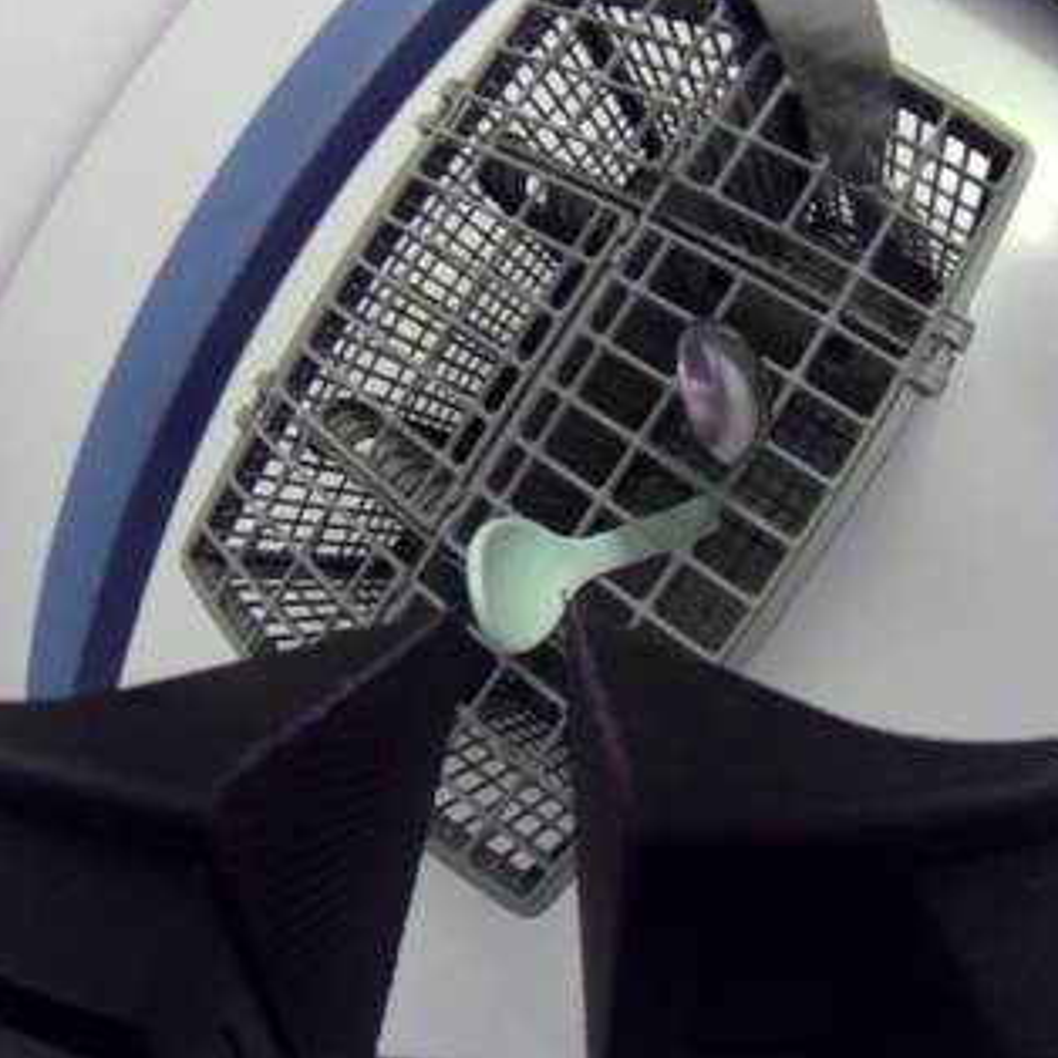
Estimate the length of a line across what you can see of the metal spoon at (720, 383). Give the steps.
True size ≈ 2.6 cm
Endpoints: (707, 322), (737, 460)
Size in pixels = √((737 - 707)² + (460 - 322)²) = 141 px
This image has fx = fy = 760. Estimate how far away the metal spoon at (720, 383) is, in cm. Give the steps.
Depth = focal length · true size / size in pixels = 760 · 2.6 / 141 = 14.0 cm
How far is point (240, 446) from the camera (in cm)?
20.9
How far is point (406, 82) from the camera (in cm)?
8.6
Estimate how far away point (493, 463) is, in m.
0.175
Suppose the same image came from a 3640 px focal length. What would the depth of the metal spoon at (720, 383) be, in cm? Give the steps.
Depth = focal length · true size / size in pixels = 3640 · 2.6 / 141 = 67.1 cm
